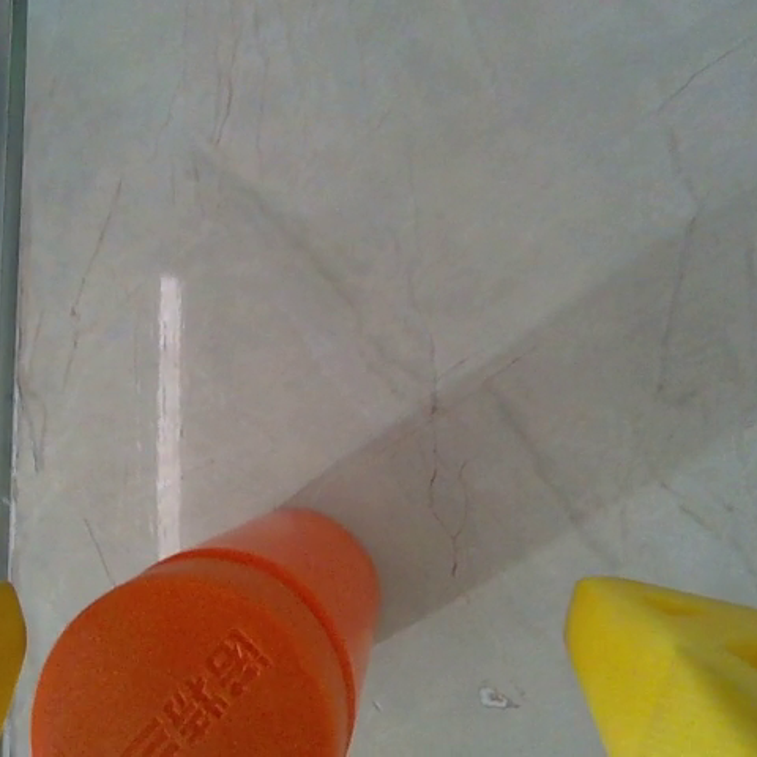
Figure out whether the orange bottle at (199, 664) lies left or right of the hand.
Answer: Left, no doubt.
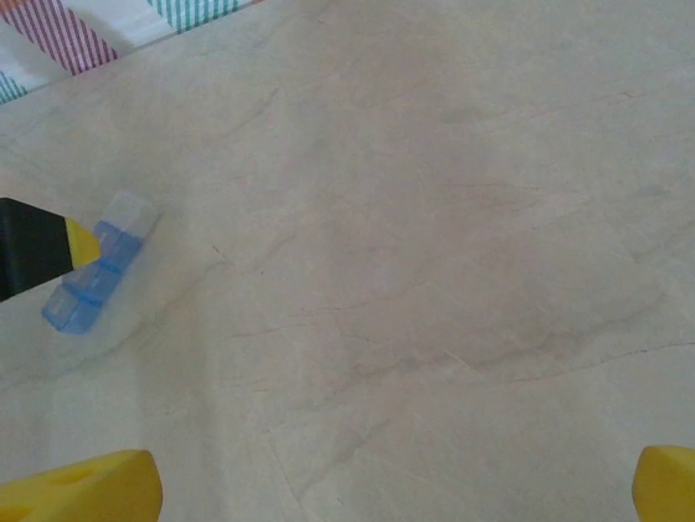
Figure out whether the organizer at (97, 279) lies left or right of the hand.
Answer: Left, no doubt.
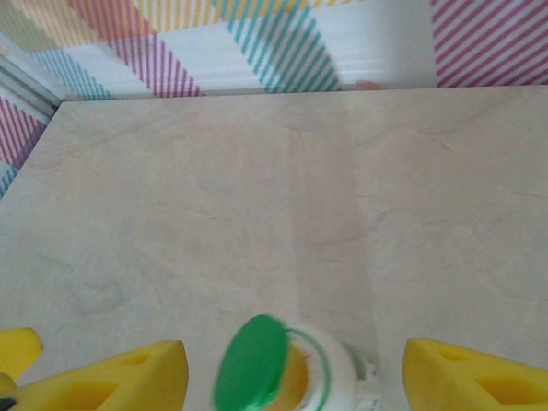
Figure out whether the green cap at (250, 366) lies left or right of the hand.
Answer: Left, no doubt.
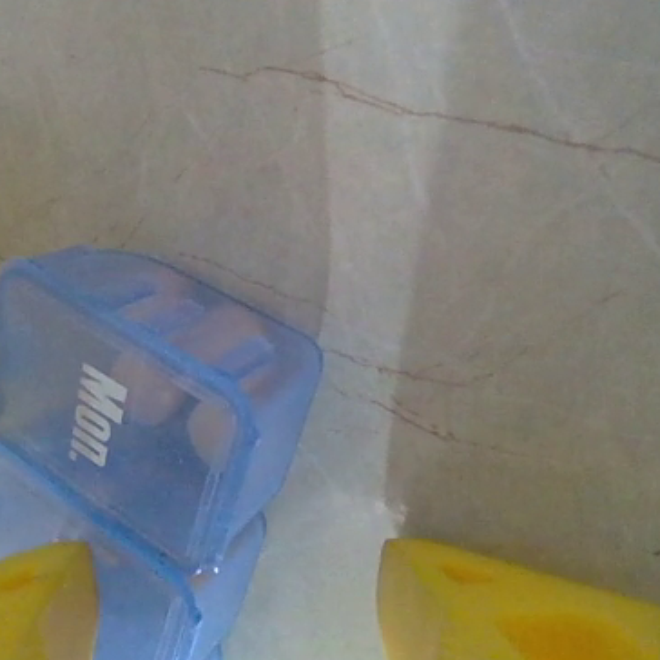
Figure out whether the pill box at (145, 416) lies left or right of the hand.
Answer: Left, no doubt.
